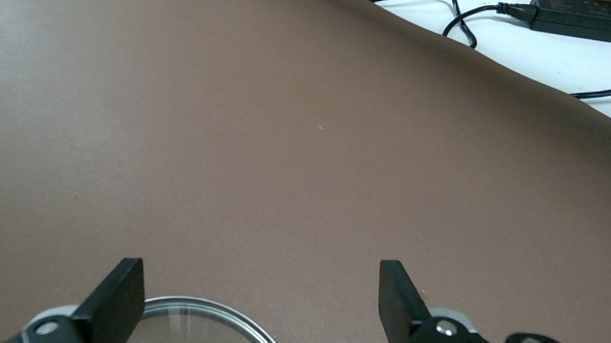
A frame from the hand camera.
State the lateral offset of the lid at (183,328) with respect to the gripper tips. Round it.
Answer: 6 cm left or so.
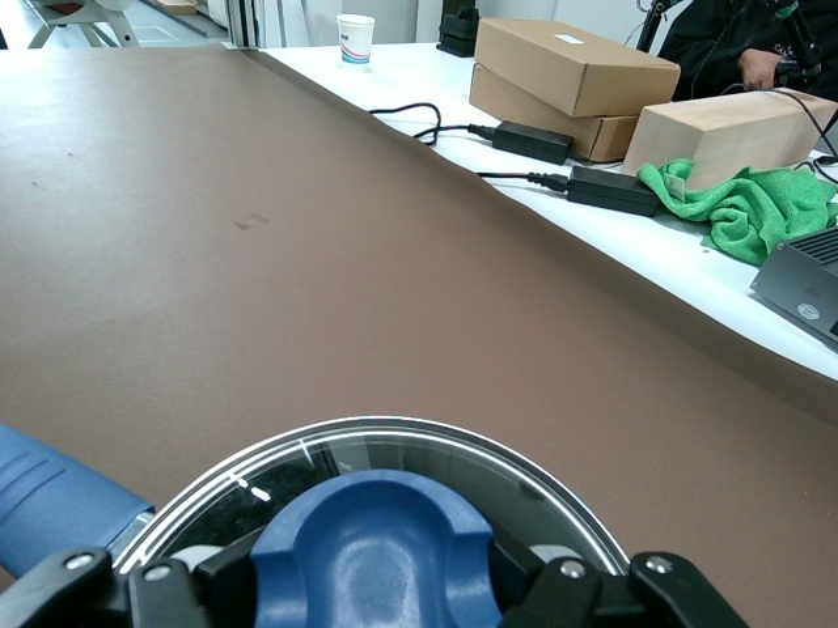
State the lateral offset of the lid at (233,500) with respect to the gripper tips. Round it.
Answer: 6 cm left or so.
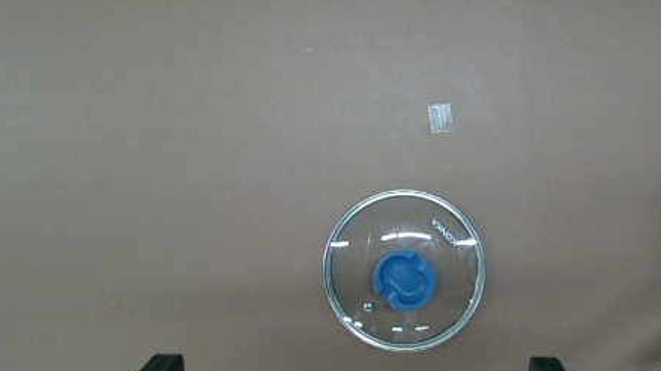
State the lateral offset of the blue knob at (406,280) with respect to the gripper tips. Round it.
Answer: 2 cm right or so.
